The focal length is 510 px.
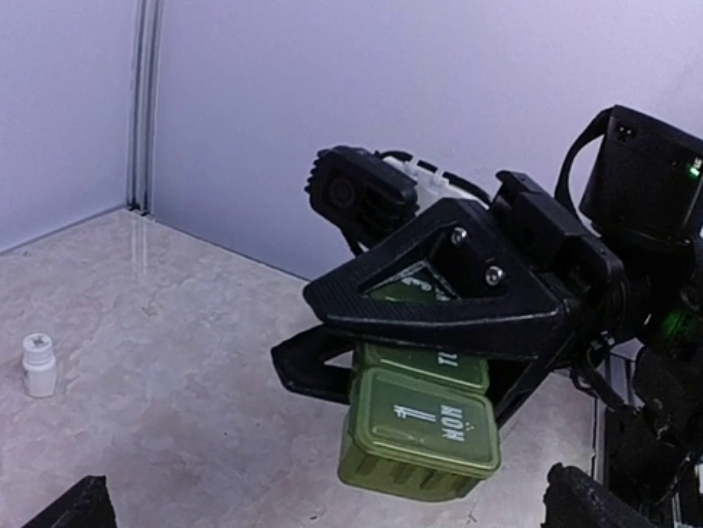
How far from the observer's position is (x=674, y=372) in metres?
0.32

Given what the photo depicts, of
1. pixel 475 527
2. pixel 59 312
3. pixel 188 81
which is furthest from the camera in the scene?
pixel 188 81

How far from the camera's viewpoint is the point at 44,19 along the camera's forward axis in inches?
20.33

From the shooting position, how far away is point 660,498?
13.80 inches

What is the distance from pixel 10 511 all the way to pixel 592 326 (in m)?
0.37

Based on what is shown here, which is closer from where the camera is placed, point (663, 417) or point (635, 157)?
point (635, 157)

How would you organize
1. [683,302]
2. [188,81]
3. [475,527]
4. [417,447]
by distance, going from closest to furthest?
1. [417,447]
2. [683,302]
3. [475,527]
4. [188,81]

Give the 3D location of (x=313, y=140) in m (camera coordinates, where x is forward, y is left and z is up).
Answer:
(0.655, 0.049, 0.162)

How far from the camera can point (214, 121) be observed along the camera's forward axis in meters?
0.71

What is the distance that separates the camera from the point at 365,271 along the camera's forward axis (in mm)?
156

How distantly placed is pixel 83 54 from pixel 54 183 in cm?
18.9

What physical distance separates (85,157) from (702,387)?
0.79m

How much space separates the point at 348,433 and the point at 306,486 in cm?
26.0

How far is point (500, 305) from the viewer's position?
0.15 m

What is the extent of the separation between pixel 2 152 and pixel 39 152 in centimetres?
6.3

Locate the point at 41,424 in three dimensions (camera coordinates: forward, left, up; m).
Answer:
(0.340, 0.245, -0.130)

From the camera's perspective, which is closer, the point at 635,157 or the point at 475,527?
the point at 635,157

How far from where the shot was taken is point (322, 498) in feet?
1.13

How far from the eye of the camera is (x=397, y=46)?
1.863 feet

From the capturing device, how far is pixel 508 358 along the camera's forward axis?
0.16 meters

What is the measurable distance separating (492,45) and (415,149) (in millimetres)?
158

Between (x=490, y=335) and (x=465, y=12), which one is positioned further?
(x=465, y=12)

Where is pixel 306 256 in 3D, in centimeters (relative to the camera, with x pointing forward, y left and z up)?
(72.1, 6.3, 1.1)
